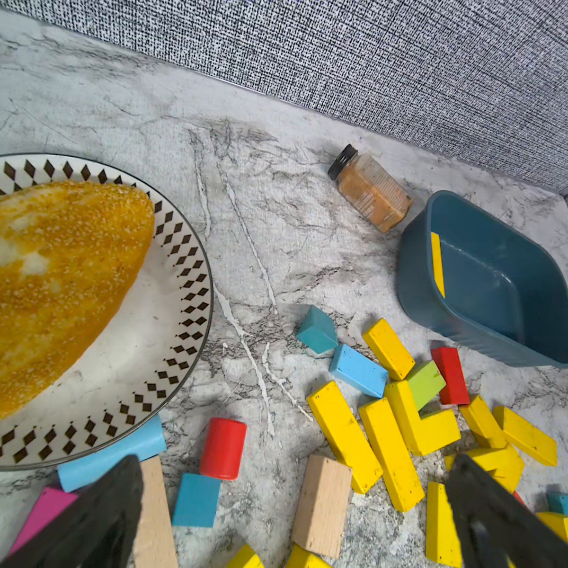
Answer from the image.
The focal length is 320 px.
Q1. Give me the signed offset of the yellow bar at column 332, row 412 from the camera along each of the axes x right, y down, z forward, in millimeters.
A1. (38, 104, 285)

